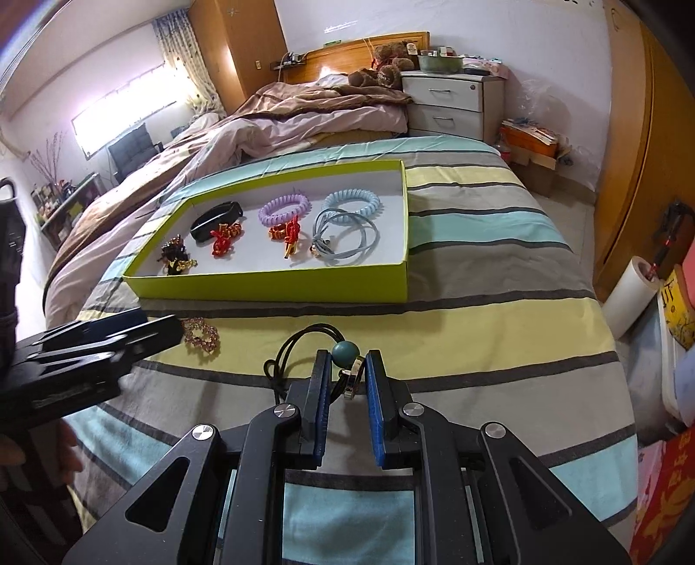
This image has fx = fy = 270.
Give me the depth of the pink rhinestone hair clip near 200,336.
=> The pink rhinestone hair clip near 200,336 sits about 7.0 inches away.
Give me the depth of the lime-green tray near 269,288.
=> The lime-green tray near 269,288 sits about 6.7 inches away.
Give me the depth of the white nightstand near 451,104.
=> The white nightstand near 451,104 sits about 34.4 inches away.
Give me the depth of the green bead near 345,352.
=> The green bead near 345,352 sits about 4.5 inches away.
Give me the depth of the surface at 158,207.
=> The surface at 158,207 sits about 22.6 inches away.
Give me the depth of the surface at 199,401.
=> The surface at 199,401 sits about 5.6 inches away.
